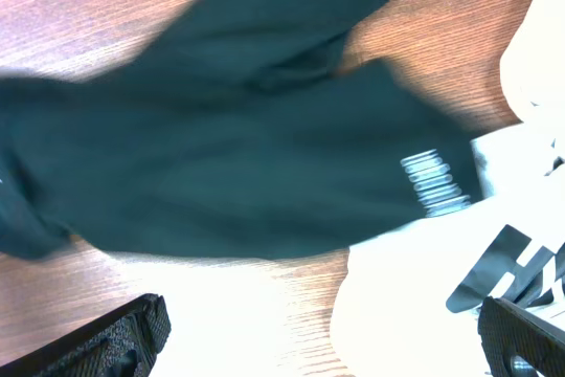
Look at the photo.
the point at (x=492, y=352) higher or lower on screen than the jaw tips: lower
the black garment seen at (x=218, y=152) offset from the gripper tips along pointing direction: 198mm
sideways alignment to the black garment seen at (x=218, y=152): 89mm to the left
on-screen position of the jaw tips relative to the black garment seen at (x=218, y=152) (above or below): below
